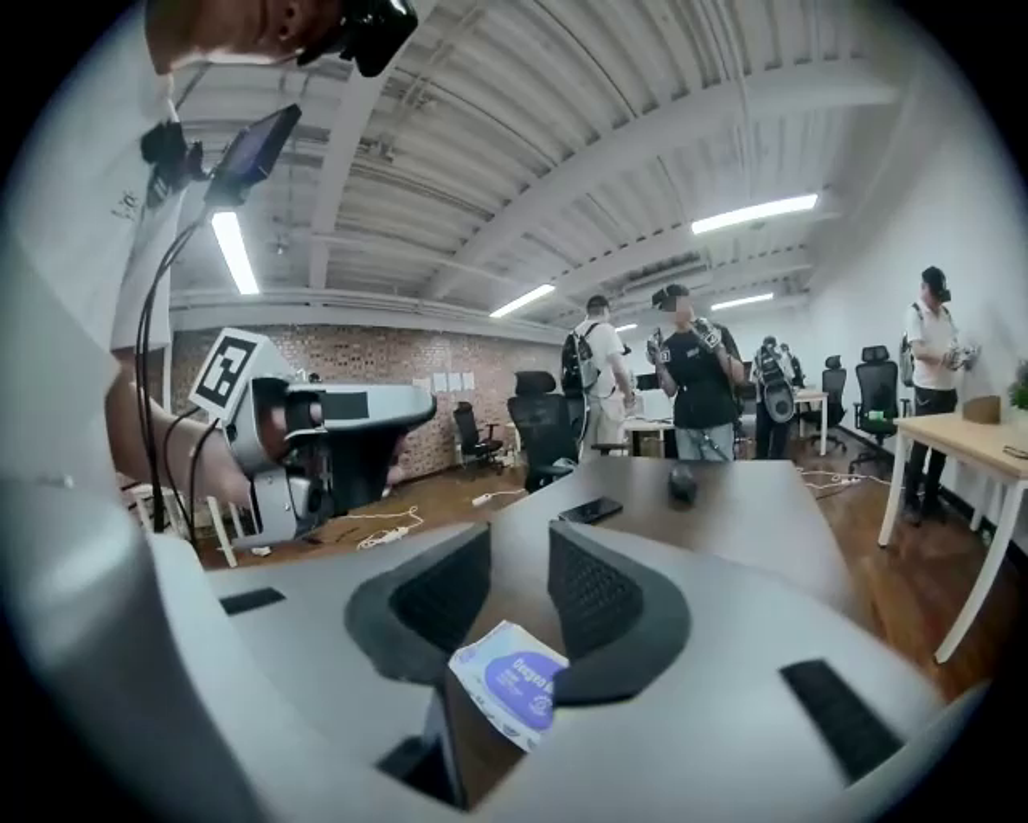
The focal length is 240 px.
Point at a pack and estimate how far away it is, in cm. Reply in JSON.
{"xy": [580, 375], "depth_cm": 171.9}
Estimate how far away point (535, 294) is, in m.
2.863
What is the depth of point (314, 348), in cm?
263.5
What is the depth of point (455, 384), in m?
4.130
